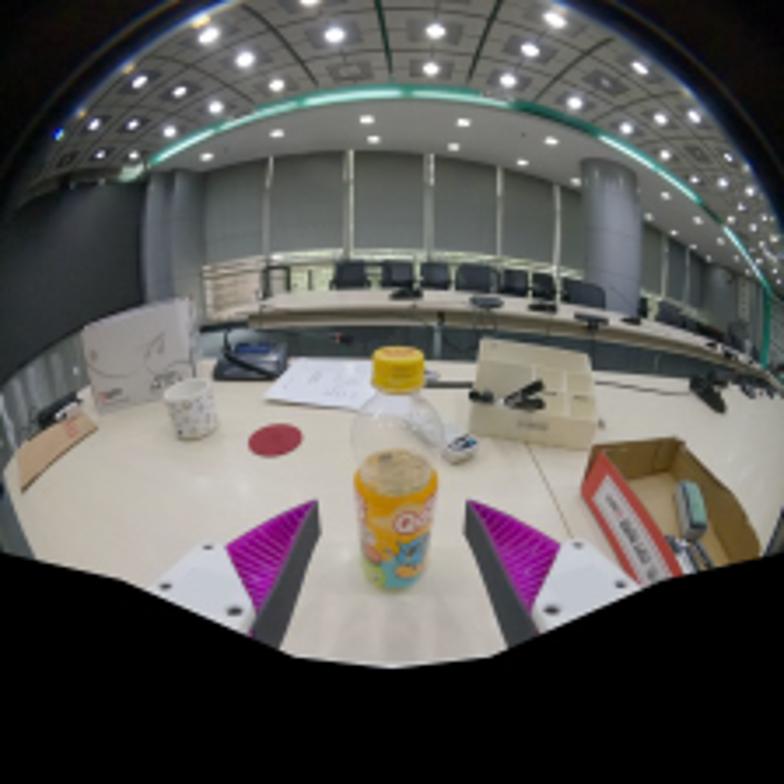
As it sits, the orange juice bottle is 0.210 m tall.
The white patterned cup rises 0.085 m from the table.
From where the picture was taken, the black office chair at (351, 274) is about 4.585 m away.
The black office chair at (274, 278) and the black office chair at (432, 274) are 2.631 m apart.
